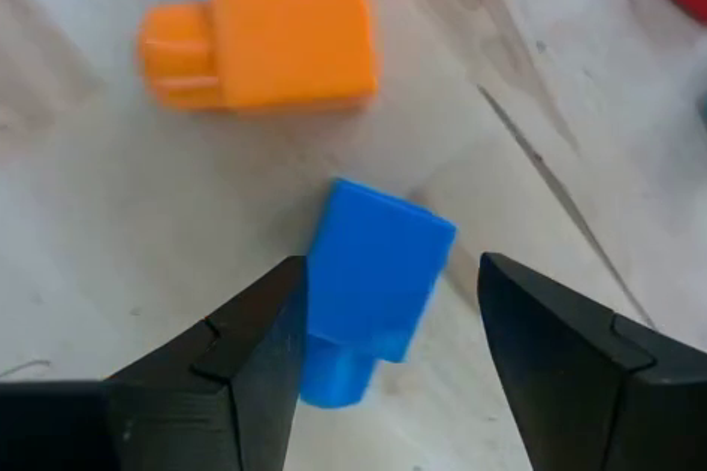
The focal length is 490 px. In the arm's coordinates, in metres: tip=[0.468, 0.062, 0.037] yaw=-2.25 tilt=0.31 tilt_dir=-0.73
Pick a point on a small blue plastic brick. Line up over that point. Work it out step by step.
Small blue plastic brick: at (368, 289)
Where the gripper would land: (401, 272)
Offset right in the picture ≈ -0.008 m
Offset up in the picture ≈ -0.004 m
Picture right, in the arm's axes = (cos(yaw), sin(yaw)) = (cos(-2.25), sin(-2.25)) = (-0.628, -0.778)
Picture up, in the arm's axes = (-sin(yaw), cos(yaw)) = (0.778, -0.628)
Move = offset right * picture right + offset up * picture up = -0.008 * (-0.628, -0.778) + (-0.004) * (0.778, -0.628) = (0.002, 0.009) m
New position = tip + move = (0.468, 0.062) + (0.002, 0.009) = (0.470, 0.071) m
Distance to move = sqrt(0.002^2 + 0.009^2) = 0.009 m
Lined up before the move (within 0.02 m)? 0.009 < 0.02, so yes
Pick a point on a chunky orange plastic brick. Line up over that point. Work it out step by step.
Chunky orange plastic brick: at (280, 23)
Where the gripper would land: (401, 272)
Offset right in the picture ≈ -0.029 m
Offset up in the picture ≈ 0.059 m
Picture right, in the arm's axes = (cos(yaw), sin(yaw)) = (cos(-2.25), sin(-2.25)) = (-0.628, -0.778)
Picture up, in the arm's axes = (-sin(yaw), cos(yaw)) = (0.778, -0.628)
Move = offset right * picture right + offset up * picture up = -0.029 * (-0.628, -0.778) + 0.059 * (0.778, -0.628) = (0.064, -0.014) m
New position = tip + move = (0.468, 0.062) + (0.064, -0.014) = (0.532, 0.048) m
Distance to move = sqrt(0.064^2 + (-0.014)^2) = 0.066 m
Lined up before the move (within 0.02 m)? 0.066 >= 0.02, so no
